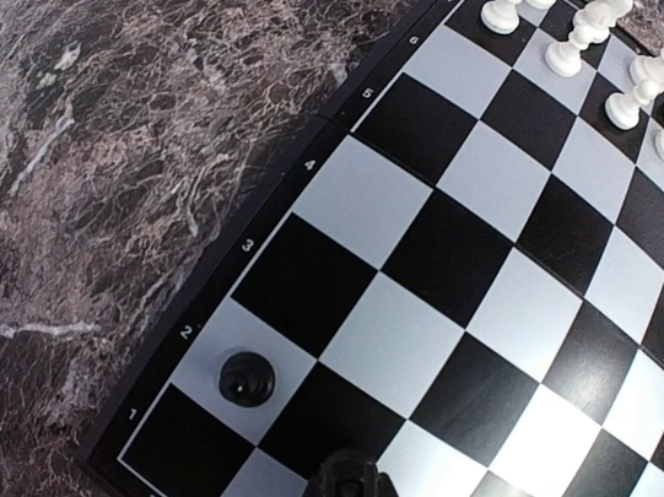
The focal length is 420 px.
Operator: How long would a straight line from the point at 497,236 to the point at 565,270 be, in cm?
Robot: 2.7
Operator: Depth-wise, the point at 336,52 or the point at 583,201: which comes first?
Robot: point at 583,201
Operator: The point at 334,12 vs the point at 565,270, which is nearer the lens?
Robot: point at 565,270
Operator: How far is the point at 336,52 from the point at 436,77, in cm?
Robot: 4.4
